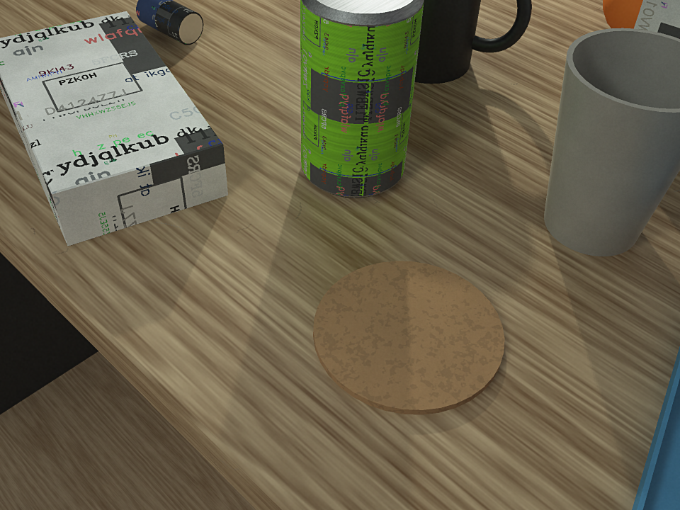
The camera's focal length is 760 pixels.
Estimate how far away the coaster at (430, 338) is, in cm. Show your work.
Physical size ≈ 9.7 cm
Edges: (313, 333), (504, 342)
Size in the image = sqrt((504 - 313)^2 + (342 - 333)^2) = 191 px
Depth = focal length * physical size / size in the image = 760 * 9.7 / 191 = 38.6 cm
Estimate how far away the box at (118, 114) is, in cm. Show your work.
Physical size ≈ 10.0 cm
Edges: (24, 145), (186, 93)
Size in the image = sqrt((186 - 24)^2 + (145 - 93)^2) = 170 px
Depth = focal length * physical size / size in the image = 760 * 10.0 / 170 = 44.7 cm
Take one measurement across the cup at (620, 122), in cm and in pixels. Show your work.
Physical size ≈ 12.5 cm
Edges: (602, 256), (634, 29)
Size in the image = sqrt((634 - 602)^2 + (256 - 29)^2) = 229 px
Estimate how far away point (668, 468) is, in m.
0.34
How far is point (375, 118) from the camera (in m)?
0.42
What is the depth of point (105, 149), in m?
0.43
